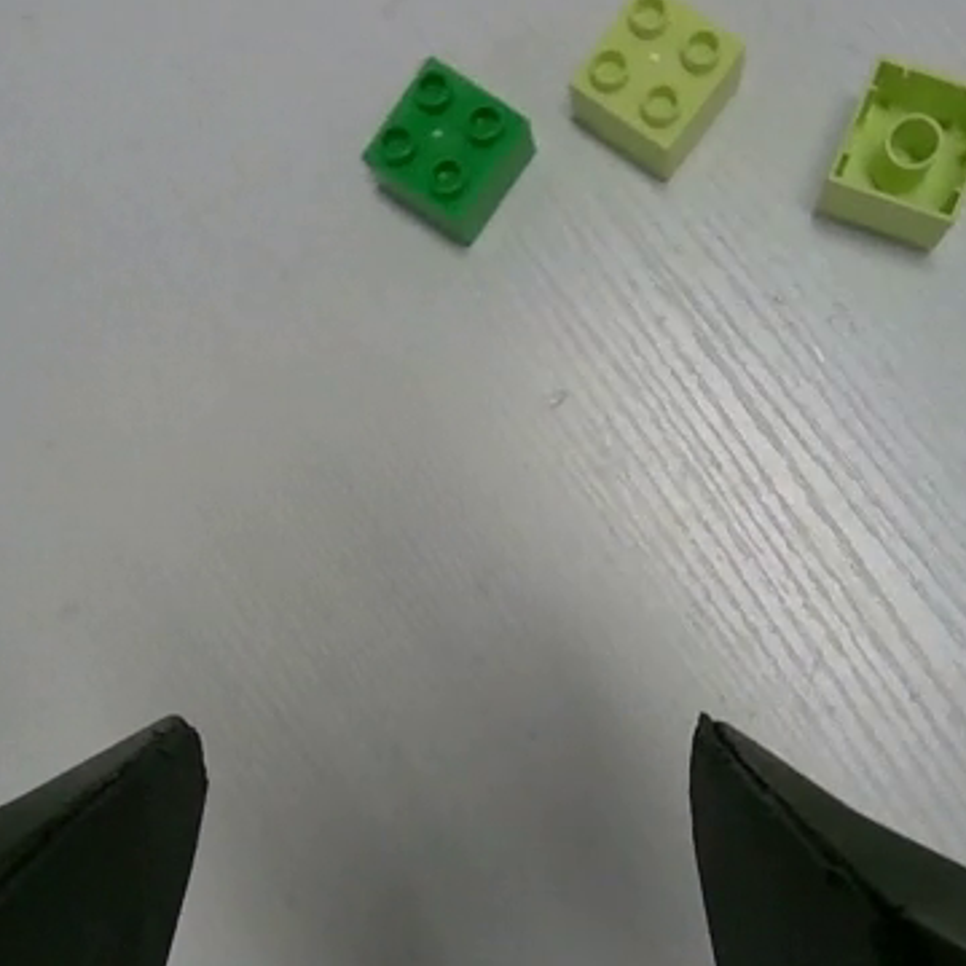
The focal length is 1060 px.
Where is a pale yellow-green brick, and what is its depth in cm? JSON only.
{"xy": [658, 76], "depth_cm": 25.8}
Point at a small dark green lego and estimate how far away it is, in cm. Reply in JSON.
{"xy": [449, 154], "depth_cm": 26.6}
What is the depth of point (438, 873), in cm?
28.9
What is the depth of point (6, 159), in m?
0.306
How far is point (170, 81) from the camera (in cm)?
29.7
